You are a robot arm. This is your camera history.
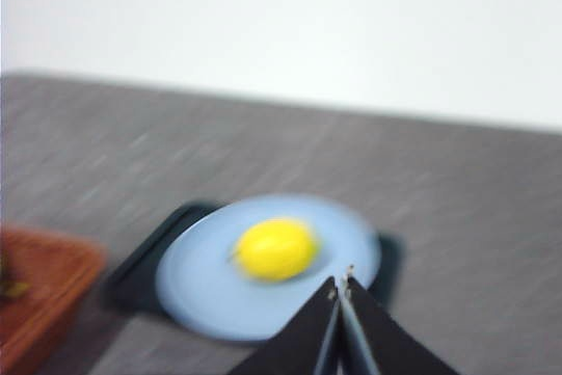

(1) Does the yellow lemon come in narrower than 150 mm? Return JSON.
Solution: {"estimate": true}
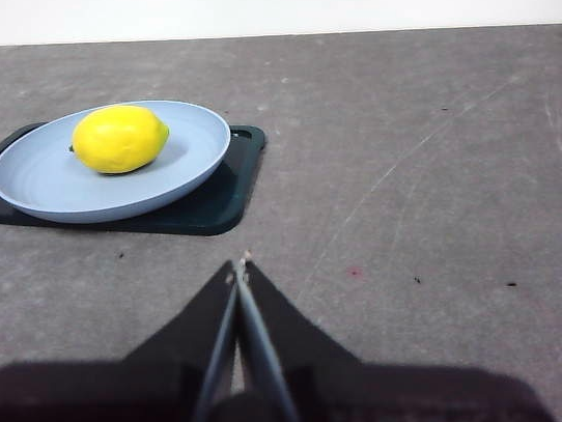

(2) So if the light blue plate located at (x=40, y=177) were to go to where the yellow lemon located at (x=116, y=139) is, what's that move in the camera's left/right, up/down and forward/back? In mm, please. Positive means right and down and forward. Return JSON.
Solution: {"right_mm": 75, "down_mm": -31, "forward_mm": -31}
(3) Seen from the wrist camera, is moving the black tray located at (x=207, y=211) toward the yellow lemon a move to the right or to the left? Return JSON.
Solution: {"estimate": "left"}
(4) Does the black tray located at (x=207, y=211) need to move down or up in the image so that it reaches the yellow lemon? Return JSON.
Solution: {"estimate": "up"}
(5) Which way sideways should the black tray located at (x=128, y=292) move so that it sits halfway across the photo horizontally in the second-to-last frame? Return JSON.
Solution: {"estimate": "right"}
